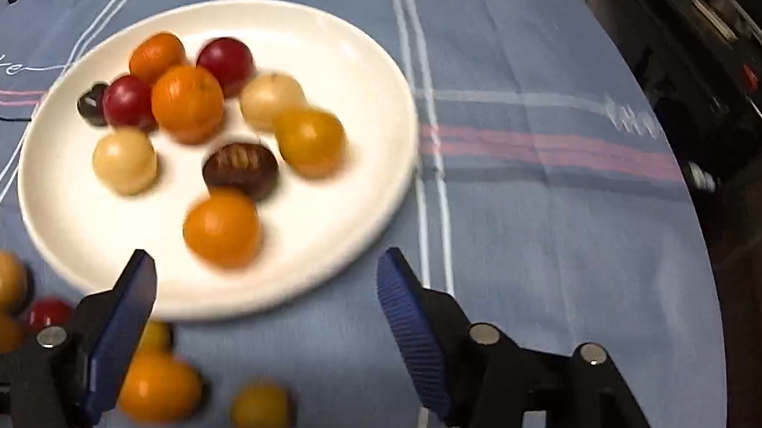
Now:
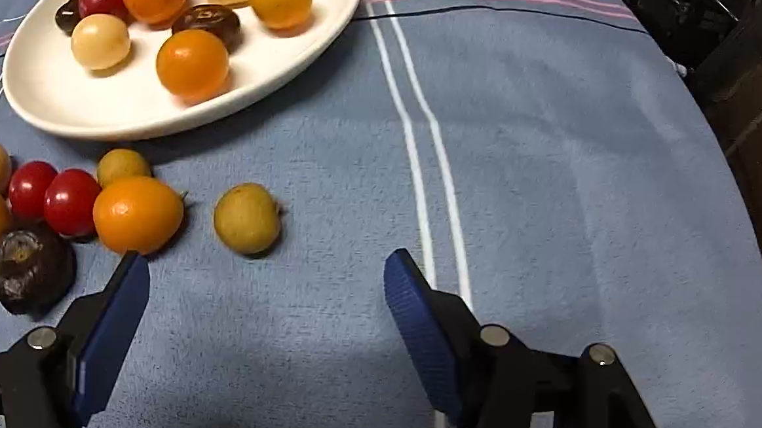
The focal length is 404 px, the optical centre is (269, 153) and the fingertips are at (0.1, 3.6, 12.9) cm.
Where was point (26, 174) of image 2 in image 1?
[42, 310]
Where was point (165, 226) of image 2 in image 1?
[182, 407]
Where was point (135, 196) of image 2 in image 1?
[154, 379]
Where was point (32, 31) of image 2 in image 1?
[51, 121]
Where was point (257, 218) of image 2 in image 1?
[273, 427]
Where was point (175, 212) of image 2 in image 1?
[194, 400]
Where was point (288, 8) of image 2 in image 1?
[325, 155]
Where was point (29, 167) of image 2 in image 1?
[45, 303]
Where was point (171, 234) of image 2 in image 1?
[189, 414]
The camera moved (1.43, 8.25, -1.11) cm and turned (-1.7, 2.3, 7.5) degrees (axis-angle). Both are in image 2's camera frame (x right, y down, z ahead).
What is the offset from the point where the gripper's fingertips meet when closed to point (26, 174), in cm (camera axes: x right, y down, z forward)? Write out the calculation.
In image 1: (42, 310)
Lens distortion: too large to triangulate
Depth by eye: about 18.2 cm
Right of the camera: about -12.6 cm
Down from the camera: about 1.1 cm
Offset = (right, down, depth) - fingertips = (-12.6, 1.1, 18.2) - (0.1, 3.6, 12.9) = (-12.7, -2.5, 5.3) cm
Would closing now pinch that exact spot? no
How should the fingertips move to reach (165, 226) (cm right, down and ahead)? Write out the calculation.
In image 1: (182, 407)
Lens distortion: too large to triangulate
Depth by eye: about 16.0 cm
Right of the camera: about -4.3 cm
Down from the camera: about 3.0 cm
Offset = (right, down, depth) - fingertips = (-4.3, 3.0, 16.0) - (0.1, 3.6, 12.9) = (-4.4, -0.6, 3.1) cm
Would closing now pinch that exact spot? no
